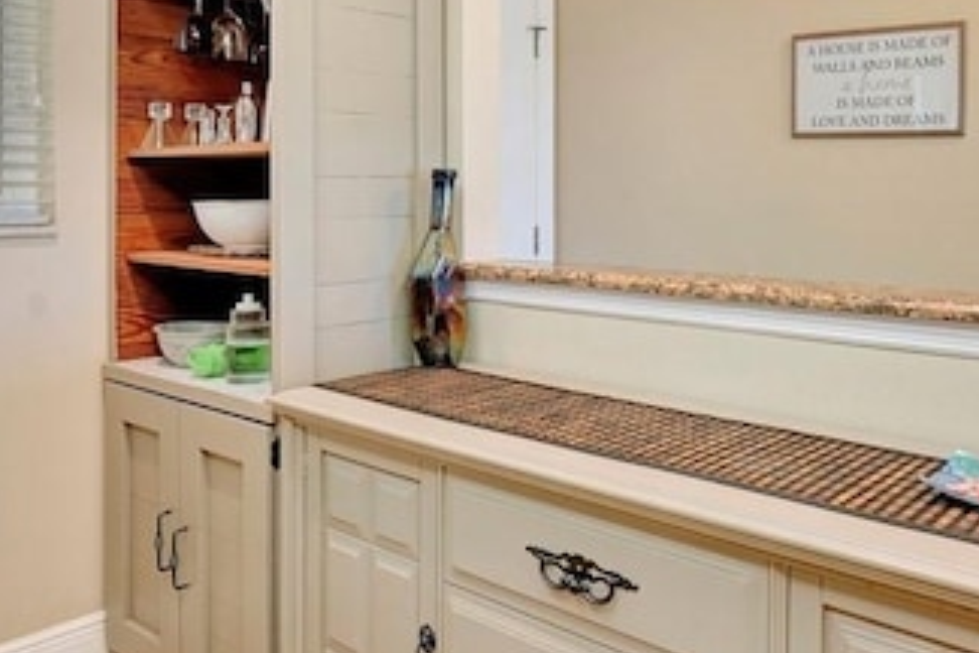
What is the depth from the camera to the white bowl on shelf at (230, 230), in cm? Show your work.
Edges: (193, 217), (270, 217)
Real size across the line of sight: about 18.8 cm
Size in pixels = 270 - 193 = 77 px
Focal length: about 1010 px
Depth = focal length * real size / size in pixels = 1010 * 18.8 / 77 = 246.6 cm
